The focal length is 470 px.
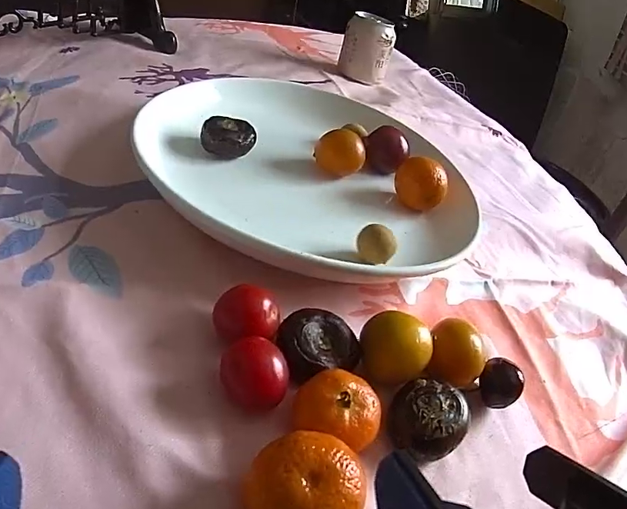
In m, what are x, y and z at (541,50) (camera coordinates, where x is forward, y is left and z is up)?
(1.464, -0.861, 0.747)

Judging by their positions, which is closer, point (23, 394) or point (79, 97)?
point (23, 394)

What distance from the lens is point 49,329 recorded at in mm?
198

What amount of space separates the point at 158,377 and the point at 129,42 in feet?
1.657

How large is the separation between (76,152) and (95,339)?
178 millimetres

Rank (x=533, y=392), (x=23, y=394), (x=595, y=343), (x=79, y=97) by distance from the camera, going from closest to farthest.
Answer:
1. (x=23, y=394)
2. (x=533, y=392)
3. (x=595, y=343)
4. (x=79, y=97)

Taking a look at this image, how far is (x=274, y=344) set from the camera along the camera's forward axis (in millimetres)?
218

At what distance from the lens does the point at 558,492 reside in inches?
4.84

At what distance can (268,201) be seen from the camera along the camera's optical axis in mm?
315

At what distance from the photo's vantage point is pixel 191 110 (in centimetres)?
36.3

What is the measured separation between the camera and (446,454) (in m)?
0.200

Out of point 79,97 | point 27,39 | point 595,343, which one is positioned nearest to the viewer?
point 595,343

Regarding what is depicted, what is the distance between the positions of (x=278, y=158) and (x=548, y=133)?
60.53 inches

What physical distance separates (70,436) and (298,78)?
0.481m

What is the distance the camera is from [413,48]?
245.4 centimetres

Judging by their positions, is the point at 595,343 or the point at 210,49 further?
the point at 210,49

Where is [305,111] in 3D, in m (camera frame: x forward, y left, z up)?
(0.422, 0.003, 0.131)

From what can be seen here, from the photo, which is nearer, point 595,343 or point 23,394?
point 23,394

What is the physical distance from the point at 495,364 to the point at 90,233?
0.788 ft

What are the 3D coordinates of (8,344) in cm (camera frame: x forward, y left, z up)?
(18.3, 14.1, -4.0)

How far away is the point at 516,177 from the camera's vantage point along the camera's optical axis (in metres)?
0.488

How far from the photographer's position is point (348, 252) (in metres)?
0.297
